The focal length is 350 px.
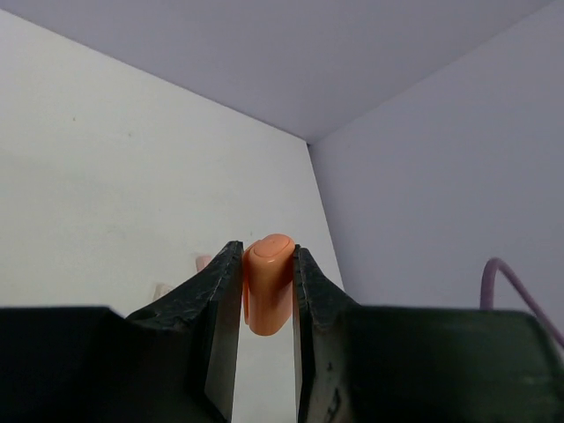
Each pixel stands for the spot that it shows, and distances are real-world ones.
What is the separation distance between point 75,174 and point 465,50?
0.807 metres

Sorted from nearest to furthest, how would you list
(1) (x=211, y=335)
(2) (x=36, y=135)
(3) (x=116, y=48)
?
(1) (x=211, y=335), (2) (x=36, y=135), (3) (x=116, y=48)

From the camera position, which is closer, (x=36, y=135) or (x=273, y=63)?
(x=36, y=135)

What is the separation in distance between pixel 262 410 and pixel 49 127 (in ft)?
1.705

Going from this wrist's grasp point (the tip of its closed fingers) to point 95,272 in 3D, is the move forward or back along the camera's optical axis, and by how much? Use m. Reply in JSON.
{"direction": "forward", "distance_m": 0.286}

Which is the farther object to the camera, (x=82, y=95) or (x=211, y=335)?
(x=82, y=95)

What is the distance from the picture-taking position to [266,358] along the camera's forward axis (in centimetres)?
59.3

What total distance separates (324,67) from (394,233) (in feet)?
1.367

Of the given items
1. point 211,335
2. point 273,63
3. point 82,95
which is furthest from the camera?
point 273,63

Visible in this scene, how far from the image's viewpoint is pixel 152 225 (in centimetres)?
52.0

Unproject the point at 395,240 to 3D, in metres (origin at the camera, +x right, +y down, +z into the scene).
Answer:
(0.274, 0.062, 0.837)

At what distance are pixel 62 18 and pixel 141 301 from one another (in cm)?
43.1

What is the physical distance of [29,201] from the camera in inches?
16.04

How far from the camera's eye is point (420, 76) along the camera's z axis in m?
0.814

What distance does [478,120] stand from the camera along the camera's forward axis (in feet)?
2.435

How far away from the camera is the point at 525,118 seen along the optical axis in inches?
26.99

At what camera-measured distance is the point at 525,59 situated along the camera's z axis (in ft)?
2.279

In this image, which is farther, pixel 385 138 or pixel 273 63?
pixel 385 138

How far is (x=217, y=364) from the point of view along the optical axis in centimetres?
8.8

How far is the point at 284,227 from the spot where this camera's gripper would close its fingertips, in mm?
617

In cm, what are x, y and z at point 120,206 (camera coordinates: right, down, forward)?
(-23.1, -1.2, 49.3)

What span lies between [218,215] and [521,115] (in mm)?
635

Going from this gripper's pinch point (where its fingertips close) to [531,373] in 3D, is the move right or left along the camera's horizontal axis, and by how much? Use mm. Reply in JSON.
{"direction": "right", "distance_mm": 28}

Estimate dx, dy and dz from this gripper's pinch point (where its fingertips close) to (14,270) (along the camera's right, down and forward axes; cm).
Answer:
(-28.5, 4.5, 22.3)

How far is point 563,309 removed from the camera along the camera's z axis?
0.621 metres

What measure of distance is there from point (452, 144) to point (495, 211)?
17.6cm

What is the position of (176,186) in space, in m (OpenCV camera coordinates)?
(-0.177, -0.048, 0.582)
